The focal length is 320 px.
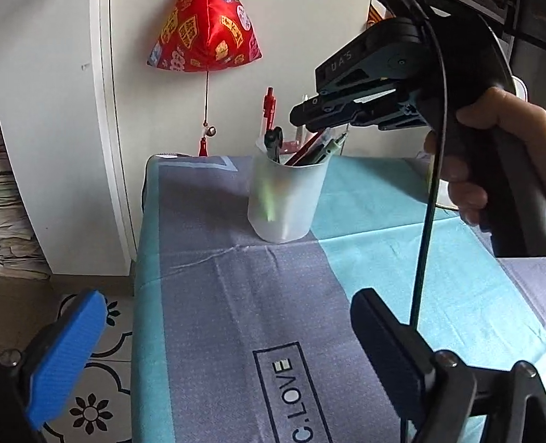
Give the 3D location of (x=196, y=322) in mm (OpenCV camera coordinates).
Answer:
(-60, 83, 246)

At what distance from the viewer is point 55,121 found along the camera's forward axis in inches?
19.08

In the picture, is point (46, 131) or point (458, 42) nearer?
point (458, 42)

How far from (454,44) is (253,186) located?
0.779 ft

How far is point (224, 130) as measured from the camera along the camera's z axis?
65.5cm

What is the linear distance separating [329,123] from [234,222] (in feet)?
0.501

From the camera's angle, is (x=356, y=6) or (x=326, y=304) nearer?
(x=326, y=304)

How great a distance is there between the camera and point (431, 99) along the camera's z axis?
0.545 ft

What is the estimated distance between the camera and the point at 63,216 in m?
0.627

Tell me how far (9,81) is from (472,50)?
67.9 cm

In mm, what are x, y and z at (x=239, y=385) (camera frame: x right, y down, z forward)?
(-21, 120, 210)

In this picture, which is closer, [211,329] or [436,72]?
[436,72]

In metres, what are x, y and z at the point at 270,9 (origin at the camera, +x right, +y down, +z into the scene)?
(0.006, -0.400, 0.507)

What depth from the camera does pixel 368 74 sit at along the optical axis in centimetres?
17.3

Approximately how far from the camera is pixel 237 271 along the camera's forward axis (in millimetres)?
296

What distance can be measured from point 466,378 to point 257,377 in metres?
0.181

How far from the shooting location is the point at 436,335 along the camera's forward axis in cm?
26.6

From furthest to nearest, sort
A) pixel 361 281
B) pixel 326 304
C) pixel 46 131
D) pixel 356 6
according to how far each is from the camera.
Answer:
pixel 356 6, pixel 46 131, pixel 361 281, pixel 326 304

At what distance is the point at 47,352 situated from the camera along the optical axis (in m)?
0.067

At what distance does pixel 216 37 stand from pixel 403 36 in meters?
0.331

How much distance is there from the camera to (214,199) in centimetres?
37.5

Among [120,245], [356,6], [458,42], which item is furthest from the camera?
[120,245]

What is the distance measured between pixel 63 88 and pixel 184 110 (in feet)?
0.825
